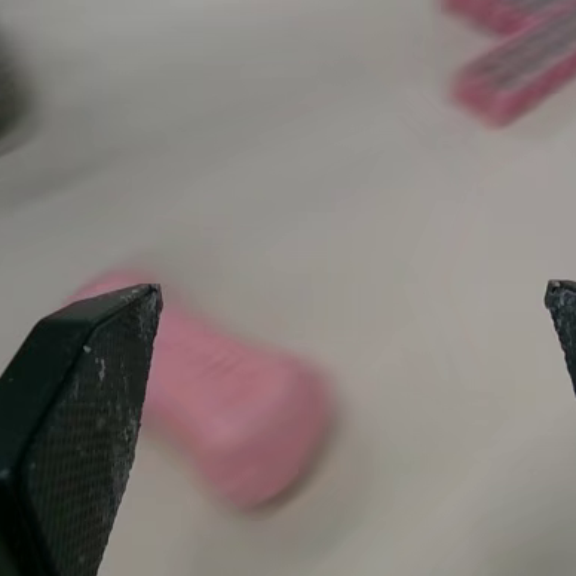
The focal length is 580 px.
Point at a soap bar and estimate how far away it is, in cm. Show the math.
Position in the image: (217, 398)
Opposite edges: (198, 469), (255, 346)
Apparent size = √((255 − 198)² + (469 − 346)²) = 136 px
Real size ≈ 3.7 cm
Distance = focal length × real size ÷ apparent size = 580 × 3.7 ÷ 136 = 15.8 cm
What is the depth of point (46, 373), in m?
0.066
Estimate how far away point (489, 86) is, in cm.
27.9
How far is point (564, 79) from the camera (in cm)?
31.0
